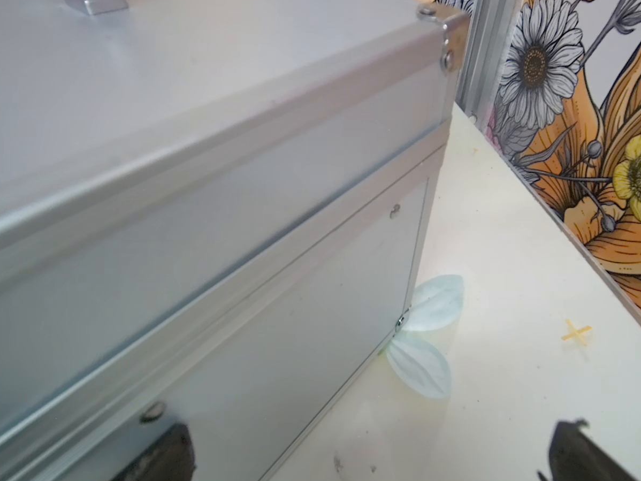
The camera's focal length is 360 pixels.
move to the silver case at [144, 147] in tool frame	Left by 4.1 centimetres, up by 7.2 centimetres, forward by 0.1 centimetres
